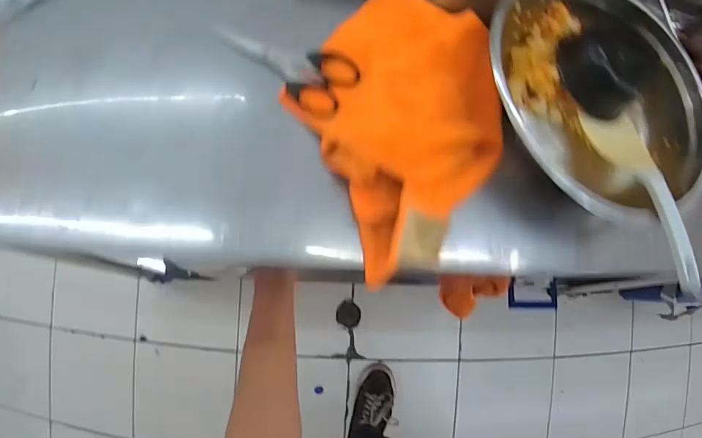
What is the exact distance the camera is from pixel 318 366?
1.168 m

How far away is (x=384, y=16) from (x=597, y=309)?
1.224 meters

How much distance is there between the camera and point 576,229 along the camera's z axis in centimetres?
37.7

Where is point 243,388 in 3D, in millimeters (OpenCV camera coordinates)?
(-111, 179, 442)

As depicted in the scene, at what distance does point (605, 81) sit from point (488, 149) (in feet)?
0.428

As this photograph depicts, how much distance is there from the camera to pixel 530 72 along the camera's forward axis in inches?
14.43

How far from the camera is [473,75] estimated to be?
352 mm

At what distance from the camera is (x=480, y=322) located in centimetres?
122.3

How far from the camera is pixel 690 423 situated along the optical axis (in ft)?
3.878

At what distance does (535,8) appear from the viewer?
36.4cm

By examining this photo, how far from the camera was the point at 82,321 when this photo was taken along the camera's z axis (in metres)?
1.165

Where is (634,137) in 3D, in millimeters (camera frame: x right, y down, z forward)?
(257, -74, 345)

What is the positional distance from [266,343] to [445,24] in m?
0.367

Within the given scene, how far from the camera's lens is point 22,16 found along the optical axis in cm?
37.6

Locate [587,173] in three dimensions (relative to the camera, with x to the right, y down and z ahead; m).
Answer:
(0.222, -0.043, 0.380)
